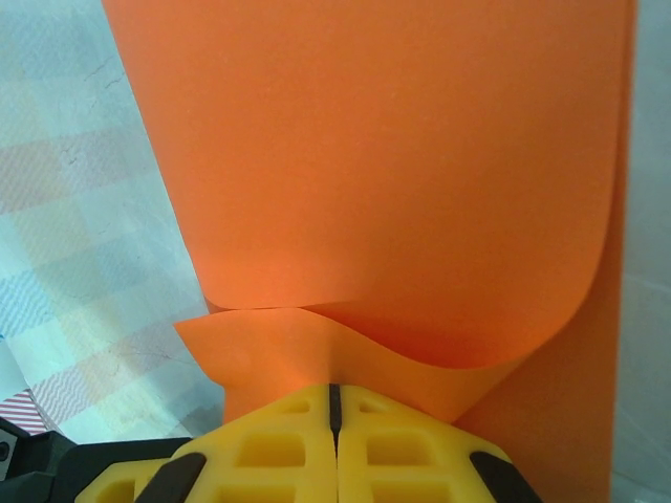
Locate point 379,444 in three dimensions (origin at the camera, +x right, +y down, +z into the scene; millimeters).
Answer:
(8, 33, 70)

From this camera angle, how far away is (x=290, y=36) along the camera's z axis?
0.212 ft

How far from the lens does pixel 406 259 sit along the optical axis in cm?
6.9

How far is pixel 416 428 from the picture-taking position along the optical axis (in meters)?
0.070

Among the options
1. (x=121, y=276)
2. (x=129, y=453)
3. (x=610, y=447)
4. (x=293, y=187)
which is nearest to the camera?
(x=610, y=447)

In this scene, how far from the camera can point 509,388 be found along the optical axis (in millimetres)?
65

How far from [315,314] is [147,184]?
0.066 m

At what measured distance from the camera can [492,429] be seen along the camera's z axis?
2.76 inches

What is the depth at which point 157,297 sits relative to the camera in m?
0.144

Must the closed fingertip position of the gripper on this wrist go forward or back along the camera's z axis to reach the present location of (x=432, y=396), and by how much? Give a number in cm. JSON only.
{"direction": "back", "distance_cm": 1.7}

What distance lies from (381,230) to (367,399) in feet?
0.115

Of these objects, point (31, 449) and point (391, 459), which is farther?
point (31, 449)

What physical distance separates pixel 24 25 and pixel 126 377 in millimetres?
160

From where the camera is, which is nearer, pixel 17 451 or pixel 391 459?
pixel 391 459

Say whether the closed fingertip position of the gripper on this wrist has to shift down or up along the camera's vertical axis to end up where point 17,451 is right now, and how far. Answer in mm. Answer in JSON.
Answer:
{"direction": "down", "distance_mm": 33}

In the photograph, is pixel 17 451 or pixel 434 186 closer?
pixel 434 186

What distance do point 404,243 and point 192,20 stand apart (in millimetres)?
57

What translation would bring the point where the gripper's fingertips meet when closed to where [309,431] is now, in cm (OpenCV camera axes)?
(-0.5, -0.5, -2.3)

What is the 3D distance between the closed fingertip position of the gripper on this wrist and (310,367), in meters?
0.011

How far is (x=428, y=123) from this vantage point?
0.057 m

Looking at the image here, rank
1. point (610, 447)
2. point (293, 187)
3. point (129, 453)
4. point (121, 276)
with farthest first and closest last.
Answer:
point (121, 276)
point (129, 453)
point (293, 187)
point (610, 447)

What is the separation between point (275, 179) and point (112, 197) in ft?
0.272

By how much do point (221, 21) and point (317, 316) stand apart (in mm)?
59

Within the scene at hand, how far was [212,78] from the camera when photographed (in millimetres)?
80

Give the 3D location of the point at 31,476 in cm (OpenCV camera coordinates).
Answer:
(-8.5, 6.4, 11.7)

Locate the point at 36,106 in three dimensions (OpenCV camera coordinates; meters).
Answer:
(-0.109, -0.054, 0.151)

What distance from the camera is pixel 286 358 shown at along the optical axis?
0.101 metres
